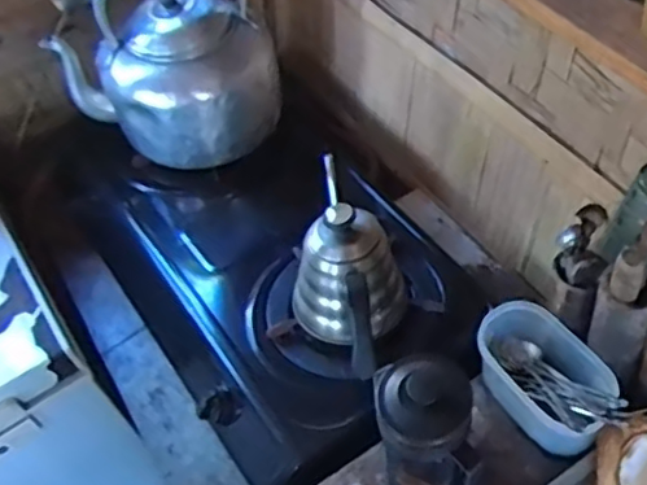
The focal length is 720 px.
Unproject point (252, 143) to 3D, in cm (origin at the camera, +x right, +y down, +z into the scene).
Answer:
(-10.4, -15.0, 112.6)

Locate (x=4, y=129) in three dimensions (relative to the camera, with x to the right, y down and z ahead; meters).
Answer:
(-0.542, -0.195, 1.340)

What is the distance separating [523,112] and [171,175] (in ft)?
1.823

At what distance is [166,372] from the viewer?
1.055 metres

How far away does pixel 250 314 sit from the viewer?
991mm

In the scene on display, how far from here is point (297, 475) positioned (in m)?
0.812

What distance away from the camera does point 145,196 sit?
120.3 cm

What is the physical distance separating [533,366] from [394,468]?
0.205 meters

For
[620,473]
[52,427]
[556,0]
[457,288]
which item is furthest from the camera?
[52,427]

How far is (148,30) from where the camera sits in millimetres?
1055

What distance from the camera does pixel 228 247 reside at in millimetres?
1244

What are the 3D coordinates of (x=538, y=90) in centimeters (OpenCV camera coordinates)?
(26.8, -19.0, 87.5)

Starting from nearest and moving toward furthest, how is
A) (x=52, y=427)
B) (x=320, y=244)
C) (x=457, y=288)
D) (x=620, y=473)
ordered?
1. (x=620, y=473)
2. (x=320, y=244)
3. (x=457, y=288)
4. (x=52, y=427)

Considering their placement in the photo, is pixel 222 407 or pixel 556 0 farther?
pixel 222 407

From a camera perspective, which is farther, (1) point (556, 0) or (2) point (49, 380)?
(2) point (49, 380)

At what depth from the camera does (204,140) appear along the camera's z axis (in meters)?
1.078

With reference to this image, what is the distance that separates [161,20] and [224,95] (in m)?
0.134

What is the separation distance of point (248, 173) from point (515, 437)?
59.5 centimetres

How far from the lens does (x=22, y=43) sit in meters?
1.278

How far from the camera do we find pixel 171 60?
1.027 meters

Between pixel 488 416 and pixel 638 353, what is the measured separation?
186mm

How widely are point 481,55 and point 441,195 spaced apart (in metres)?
0.244

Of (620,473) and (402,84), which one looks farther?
(402,84)
